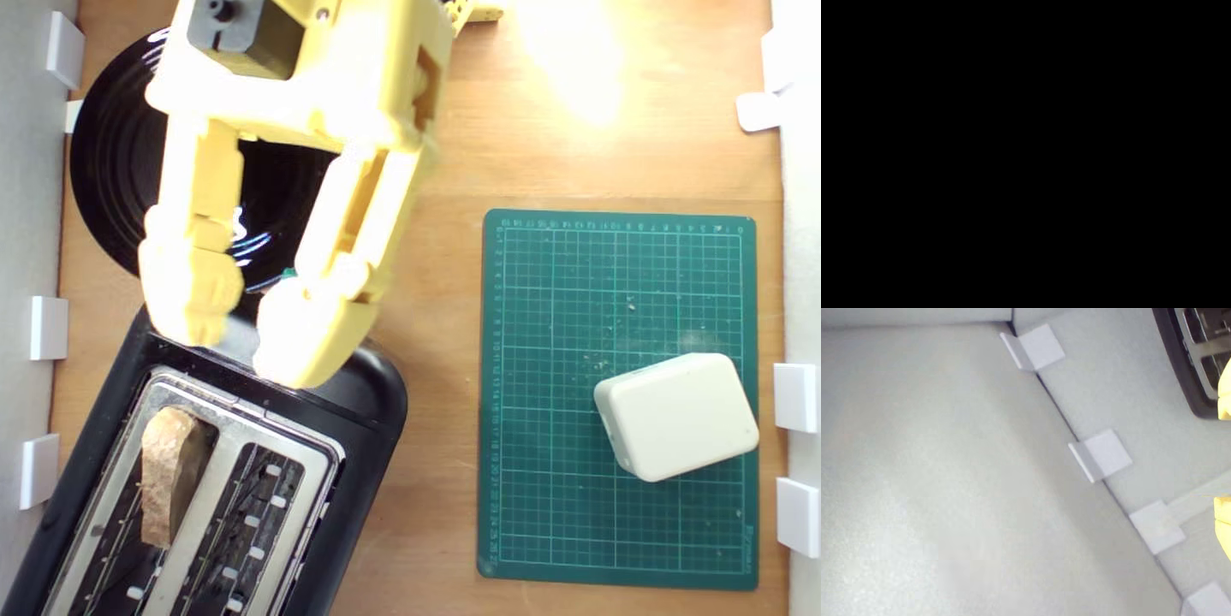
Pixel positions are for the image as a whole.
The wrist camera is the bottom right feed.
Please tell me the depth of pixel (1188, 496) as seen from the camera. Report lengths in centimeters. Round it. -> 61 centimeters.
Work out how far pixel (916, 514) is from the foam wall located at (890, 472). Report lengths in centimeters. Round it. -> 6 centimeters.
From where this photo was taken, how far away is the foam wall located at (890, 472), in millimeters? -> 401 millimeters.
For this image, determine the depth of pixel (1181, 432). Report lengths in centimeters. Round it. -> 63 centimeters.
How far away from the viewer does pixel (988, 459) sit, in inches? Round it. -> 19 inches.
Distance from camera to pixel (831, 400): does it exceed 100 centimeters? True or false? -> False.
